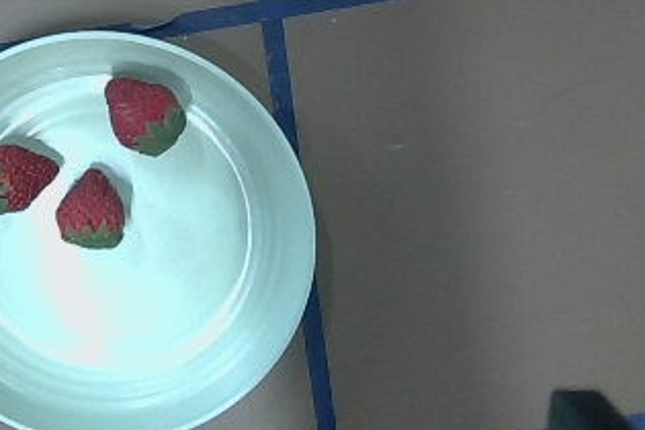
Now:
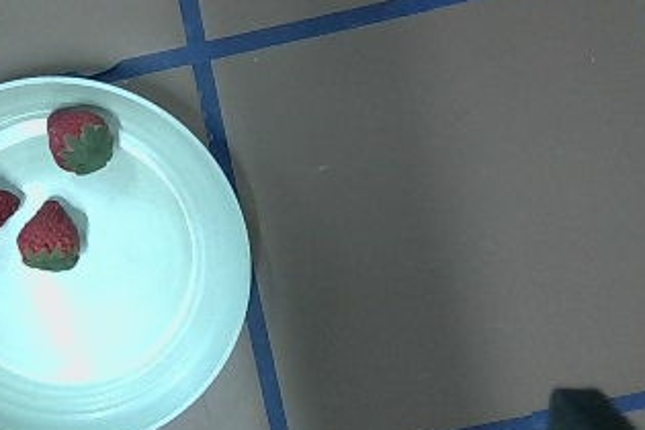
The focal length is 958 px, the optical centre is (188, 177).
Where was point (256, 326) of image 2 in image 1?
[312, 318]
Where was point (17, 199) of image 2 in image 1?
[56, 166]
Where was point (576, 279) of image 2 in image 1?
out of view
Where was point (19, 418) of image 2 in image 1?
[47, 404]
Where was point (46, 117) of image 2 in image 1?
[100, 81]
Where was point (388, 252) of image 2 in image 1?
[462, 243]
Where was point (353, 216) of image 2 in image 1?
[428, 201]
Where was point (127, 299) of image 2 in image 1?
[173, 281]
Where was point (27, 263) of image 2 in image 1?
[67, 239]
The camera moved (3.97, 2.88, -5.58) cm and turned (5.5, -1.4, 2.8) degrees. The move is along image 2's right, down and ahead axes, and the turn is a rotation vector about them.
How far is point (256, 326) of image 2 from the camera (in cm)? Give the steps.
In image 1: (312, 318)
Lens distortion: small
With the camera's turn undone = (312, 318) rotated by (-5.5, 1.4, -2.8) degrees = (348, 407)
Shift in x = 348 - 256 = 92 px
Pixels from centre = 348 - 188 = 160 px
Depth = (focal length × move right - pixels from centre × move ahead) / shift = (958 × 3.97 - 160 × (-5.58)) / 92 = (3803.26 - (-892.8)) / 92 = 4696.06 / 92 = 51.0 cm
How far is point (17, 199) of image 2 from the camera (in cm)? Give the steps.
In image 1: (56, 166)
Lens distortion: small
With the camera's turn undone = (56, 166) rotated by (-5.5, 1.4, -2.8) degrees = (81, 264)
Shift in y = 264 - 199 = 65 px
Pixels from centre = 264 - 177 = 87 px
Depth = (focal length × move down - pixels from centre × move ahead) / shift = (958 × 2.88 - 87 × (-5.58)) / 65 = (2759.04 - (-485.46)) / 65 = 3244.5 / 65 = 49.9 cm
